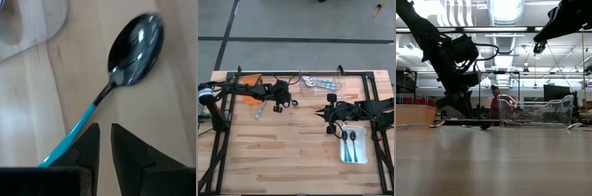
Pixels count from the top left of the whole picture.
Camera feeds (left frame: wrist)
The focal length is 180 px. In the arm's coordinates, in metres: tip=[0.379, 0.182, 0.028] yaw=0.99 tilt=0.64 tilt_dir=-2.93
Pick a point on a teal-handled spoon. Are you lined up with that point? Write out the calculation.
Teal-handled spoon: pixel (136, 44)
Going straight down, the gripper lands at: (121, 126)
Gap right in the image: about 0.017 m
Gap up in the image: about 0.056 m
Image right, in the arm's axes = (cos(yaw), sin(yaw)) = (cos(0.99), sin(0.99)) = (0.549, 0.836)
Image up, in the arm's axes = (-sin(yaw), cos(yaw)) = (-0.836, 0.549)
Move = gap right * image right + gap up * image up = 0.017 * (0.549, 0.836) + 0.056 * (-0.836, 0.549) = (-0.037, 0.045) m
Target = tip + move = (0.379, 0.182) + (-0.037, 0.045) = (0.342, 0.227) m
Distance to move = sqrt((-0.037)^2 + 0.045^2) = 0.058 m
Lined up (within 0.02 m)? 0.058 >= 0.02, so no
